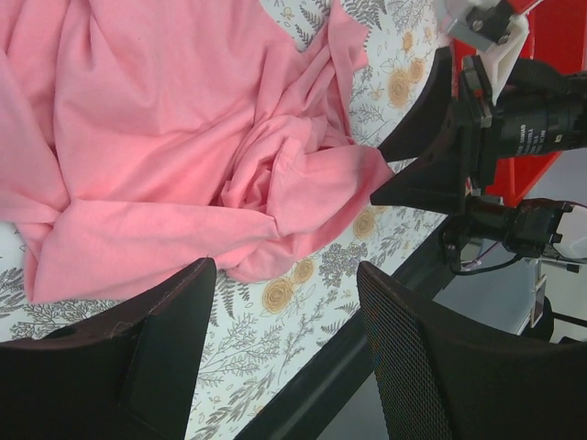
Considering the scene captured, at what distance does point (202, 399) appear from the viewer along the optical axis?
35.4cm

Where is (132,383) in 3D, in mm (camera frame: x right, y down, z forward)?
(-31, 33, 73)

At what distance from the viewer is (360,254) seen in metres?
0.462

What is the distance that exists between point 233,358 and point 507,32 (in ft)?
1.158

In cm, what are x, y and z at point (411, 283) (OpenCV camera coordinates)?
(19.4, 9.3, 55.6)

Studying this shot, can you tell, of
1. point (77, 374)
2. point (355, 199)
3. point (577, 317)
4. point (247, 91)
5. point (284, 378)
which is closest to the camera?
point (77, 374)

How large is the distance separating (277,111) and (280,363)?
277 mm

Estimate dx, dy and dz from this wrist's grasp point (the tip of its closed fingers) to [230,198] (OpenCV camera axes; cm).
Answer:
(-4.1, -3.7, 12.8)

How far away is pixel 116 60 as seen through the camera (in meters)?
0.217

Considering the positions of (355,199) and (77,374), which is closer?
(77,374)

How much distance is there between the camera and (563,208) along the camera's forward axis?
50.5cm

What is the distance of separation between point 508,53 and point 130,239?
0.275m

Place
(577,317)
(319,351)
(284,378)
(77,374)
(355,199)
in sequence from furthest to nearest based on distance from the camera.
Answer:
(577,317), (319,351), (284,378), (355,199), (77,374)

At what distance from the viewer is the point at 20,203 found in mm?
217

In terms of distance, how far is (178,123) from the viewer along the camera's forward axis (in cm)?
27.7

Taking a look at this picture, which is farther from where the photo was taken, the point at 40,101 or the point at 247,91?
the point at 247,91

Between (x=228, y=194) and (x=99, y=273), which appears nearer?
(x=99, y=273)

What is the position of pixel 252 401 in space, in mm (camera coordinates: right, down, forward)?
(-37, 198, 397)

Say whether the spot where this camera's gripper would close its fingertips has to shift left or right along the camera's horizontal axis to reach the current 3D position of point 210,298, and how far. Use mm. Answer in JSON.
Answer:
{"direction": "left", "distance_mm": 29}

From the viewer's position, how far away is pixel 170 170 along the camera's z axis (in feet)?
0.883

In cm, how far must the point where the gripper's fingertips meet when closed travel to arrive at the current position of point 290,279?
24.8

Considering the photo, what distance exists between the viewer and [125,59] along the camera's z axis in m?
0.224

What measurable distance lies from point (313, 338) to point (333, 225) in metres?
0.160

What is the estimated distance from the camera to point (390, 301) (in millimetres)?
99

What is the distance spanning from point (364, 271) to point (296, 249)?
0.202m

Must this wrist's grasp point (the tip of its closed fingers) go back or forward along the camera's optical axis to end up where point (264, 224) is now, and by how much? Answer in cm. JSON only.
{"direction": "forward", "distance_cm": 11.0}

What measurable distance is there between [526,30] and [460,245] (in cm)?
45.3
